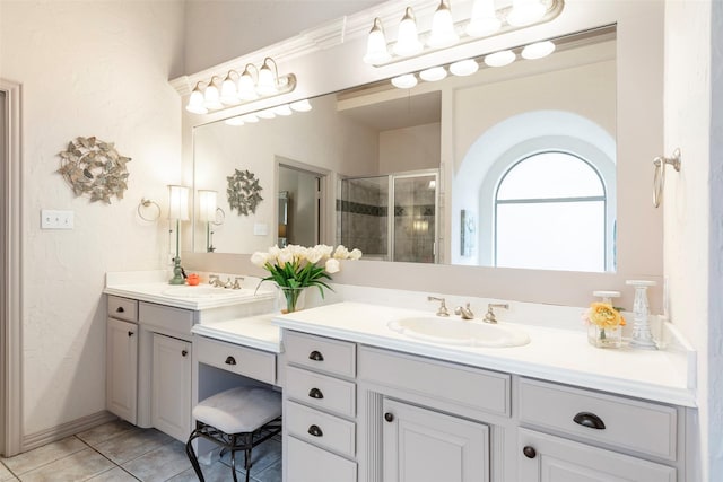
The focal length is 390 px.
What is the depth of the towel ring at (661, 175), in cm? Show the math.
Edge pixels: (659, 156), (659, 207)
Actual span ≈ 15.6 cm
Span in pixels = 207 - 156 = 51 px
Distance from the camera = focal length · actual span / span in pixels = 390 · 15.6 / 51 = 119.3 cm
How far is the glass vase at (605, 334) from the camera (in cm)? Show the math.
Edge pixels: (587, 335), (622, 337)
Actual span ≈ 10.7 cm
Span in pixels = √((622 - 587)² + (337 - 335)²) = 35 px
Distance from the camera = focal length · actual span / span in pixels = 390 · 10.7 / 35 = 119.2 cm
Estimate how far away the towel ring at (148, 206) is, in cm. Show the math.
Edge pixels: (136, 210), (161, 210)
Actual span ≈ 16.4 cm
Span in pixels = 161 - 136 = 25 px
Distance from the camera = focal length · actual span / span in pixels = 390 · 16.4 / 25 = 255.8 cm
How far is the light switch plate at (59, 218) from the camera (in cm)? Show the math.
Edge pixels: (40, 219), (73, 219)
Actual span ≈ 18.7 cm
Span in pixels = 73 - 40 = 33 px
Distance from the camera = focal length · actual span / span in pixels = 390 · 18.7 / 33 = 221.0 cm
